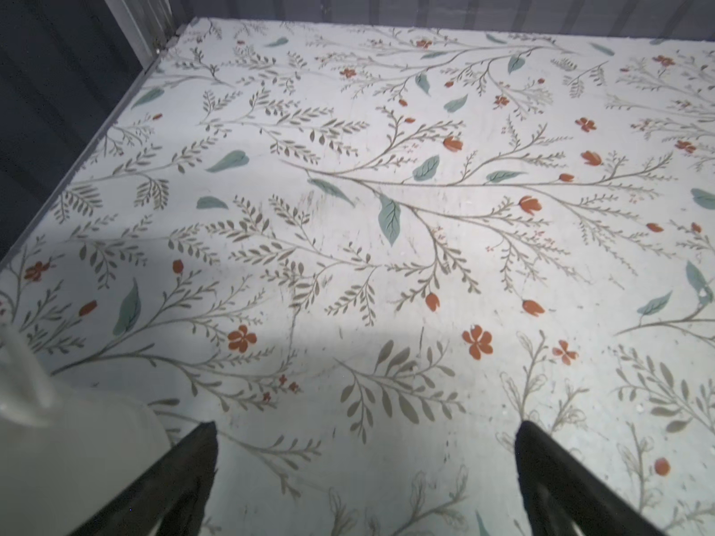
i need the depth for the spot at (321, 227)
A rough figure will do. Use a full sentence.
The range from the camera to the spot at (321, 227) is 20 centimetres.

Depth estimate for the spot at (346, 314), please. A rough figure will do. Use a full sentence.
Relative to the camera, the spot at (346, 314) sits at a depth of 17 centimetres.

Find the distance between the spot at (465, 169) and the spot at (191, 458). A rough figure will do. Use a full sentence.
Between the spot at (465, 169) and the spot at (191, 458), the distance is 22 centimetres.

